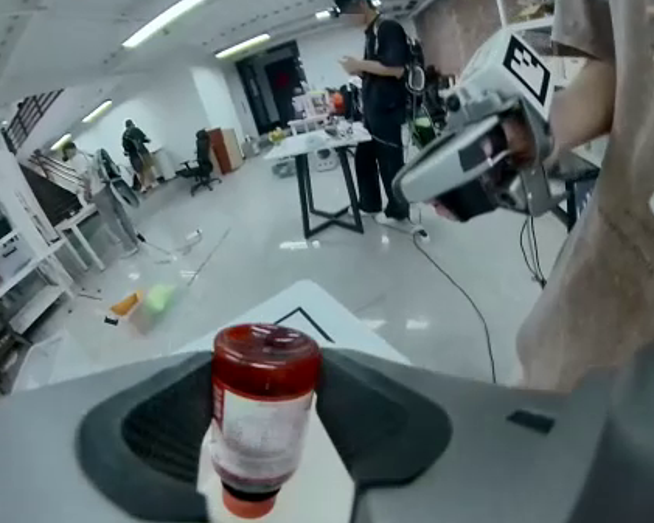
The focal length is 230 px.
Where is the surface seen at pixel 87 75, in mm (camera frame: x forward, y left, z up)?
(1661, 3460, 2879)

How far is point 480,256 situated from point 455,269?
0.734 ft

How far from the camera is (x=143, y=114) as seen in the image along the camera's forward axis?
128.22 inches

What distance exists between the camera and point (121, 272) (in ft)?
6.307

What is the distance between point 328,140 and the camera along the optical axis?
4.594 feet

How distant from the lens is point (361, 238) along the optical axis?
1.882m

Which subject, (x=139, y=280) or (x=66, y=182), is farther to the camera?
(x=66, y=182)

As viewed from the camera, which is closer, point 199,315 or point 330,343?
point 330,343

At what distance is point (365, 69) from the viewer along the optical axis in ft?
4.097

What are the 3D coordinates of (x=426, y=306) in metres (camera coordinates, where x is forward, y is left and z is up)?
(1.305, -0.550, -0.249)

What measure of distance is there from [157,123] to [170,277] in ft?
13.174

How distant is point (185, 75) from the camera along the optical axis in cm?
308.8

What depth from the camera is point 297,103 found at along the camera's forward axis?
9.789 feet

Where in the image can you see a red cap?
(249, 505)

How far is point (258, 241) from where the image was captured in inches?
80.71

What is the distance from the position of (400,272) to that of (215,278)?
1.351 metres

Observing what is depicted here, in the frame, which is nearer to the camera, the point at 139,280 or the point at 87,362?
the point at 87,362

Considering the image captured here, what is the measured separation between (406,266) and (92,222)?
4616mm
